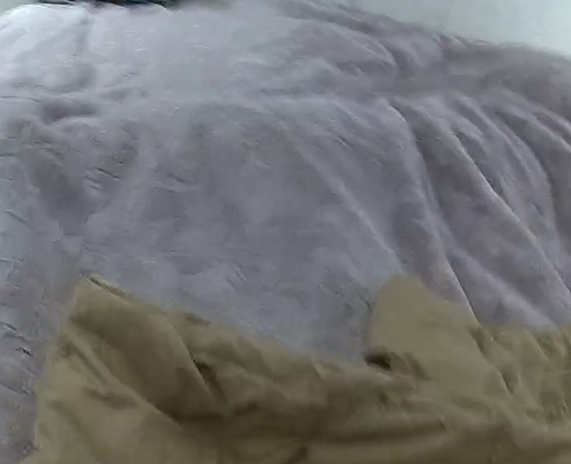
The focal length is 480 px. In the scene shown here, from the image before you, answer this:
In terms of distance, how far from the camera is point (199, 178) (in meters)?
0.363

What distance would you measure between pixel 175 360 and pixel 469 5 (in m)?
1.776

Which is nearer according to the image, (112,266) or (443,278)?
(112,266)

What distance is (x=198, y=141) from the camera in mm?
382

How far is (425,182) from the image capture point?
1.364 feet

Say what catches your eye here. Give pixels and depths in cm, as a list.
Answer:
- bed [39, 217]: 28.9 cm

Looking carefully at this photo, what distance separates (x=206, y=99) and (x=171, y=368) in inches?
11.58

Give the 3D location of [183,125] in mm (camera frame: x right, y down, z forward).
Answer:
(-84, -92, 394)

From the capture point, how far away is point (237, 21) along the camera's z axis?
31.71 inches

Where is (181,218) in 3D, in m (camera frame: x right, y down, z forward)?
(-0.074, -0.011, 0.340)

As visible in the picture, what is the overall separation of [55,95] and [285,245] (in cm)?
25.5

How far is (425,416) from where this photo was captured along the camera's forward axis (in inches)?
8.26

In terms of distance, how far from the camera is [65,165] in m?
0.339

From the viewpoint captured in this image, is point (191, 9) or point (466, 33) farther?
point (466, 33)

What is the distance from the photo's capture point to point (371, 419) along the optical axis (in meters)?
0.208

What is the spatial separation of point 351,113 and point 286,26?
451 mm

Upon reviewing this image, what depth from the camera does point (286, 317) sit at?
299mm

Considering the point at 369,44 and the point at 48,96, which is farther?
the point at 369,44
